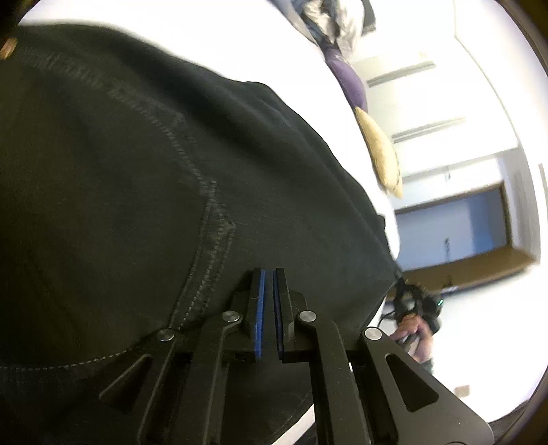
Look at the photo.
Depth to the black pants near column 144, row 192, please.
9 centimeters
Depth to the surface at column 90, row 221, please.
7 centimeters
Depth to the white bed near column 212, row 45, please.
16 centimeters
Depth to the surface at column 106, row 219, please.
8 centimeters
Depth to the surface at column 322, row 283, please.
19 centimeters
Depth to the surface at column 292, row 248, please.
17 centimeters
